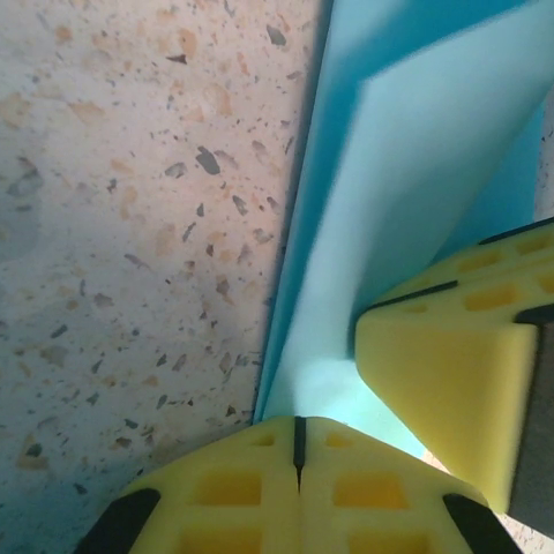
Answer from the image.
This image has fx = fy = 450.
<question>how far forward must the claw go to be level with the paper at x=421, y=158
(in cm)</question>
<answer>2.3 centimeters</answer>
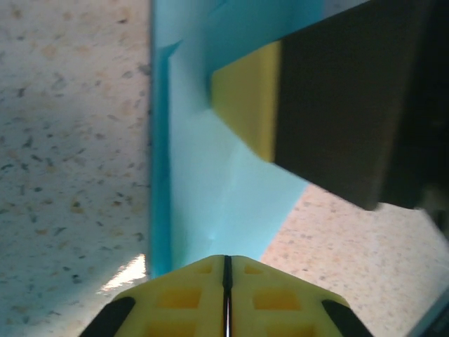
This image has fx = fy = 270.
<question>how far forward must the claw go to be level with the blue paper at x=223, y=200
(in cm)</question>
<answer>3.5 centimeters</answer>
